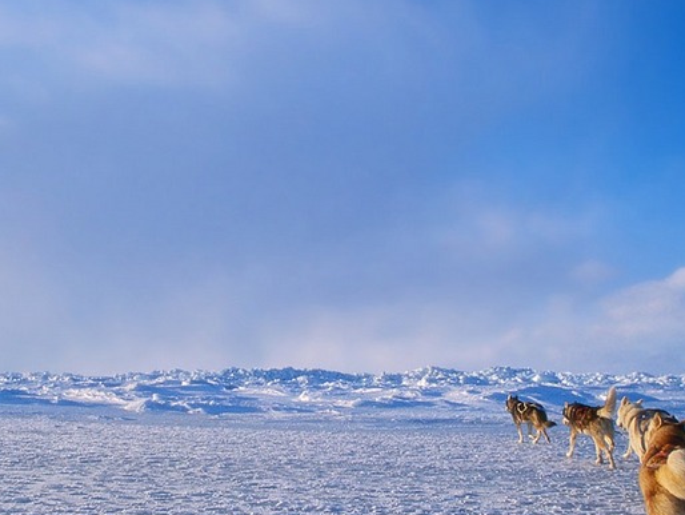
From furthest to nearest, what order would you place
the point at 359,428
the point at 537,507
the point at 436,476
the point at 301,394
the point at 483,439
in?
the point at 301,394 → the point at 359,428 → the point at 483,439 → the point at 436,476 → the point at 537,507

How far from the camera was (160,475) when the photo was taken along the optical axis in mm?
10174

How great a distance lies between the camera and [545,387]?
5677 cm

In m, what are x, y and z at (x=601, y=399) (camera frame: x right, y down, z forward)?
(19.57, 10.83, 46.00)

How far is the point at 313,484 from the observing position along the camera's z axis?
9.14 meters

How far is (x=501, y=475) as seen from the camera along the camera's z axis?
10.0 m

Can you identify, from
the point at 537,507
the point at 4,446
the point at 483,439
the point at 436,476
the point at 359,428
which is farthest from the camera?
the point at 359,428

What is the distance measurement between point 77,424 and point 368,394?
34.1 meters

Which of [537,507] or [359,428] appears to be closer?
[537,507]

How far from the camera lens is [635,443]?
921cm

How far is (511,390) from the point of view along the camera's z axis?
5426 centimetres

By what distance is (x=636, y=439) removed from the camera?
9.20 m

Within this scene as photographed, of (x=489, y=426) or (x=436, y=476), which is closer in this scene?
(x=436, y=476)

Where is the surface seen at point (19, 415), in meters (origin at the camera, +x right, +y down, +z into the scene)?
(-13.28, 6.63, 27.68)

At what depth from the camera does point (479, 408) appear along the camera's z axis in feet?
124

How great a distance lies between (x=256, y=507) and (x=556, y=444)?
33.9ft

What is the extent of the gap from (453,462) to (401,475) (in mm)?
2221

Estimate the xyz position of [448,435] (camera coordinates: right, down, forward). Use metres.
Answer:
(3.23, 5.44, 18.90)

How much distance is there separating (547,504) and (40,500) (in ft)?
19.9

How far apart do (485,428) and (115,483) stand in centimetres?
1516

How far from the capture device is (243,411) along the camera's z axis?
36.7m

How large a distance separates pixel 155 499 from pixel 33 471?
138 inches

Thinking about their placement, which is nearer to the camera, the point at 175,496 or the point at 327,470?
the point at 175,496
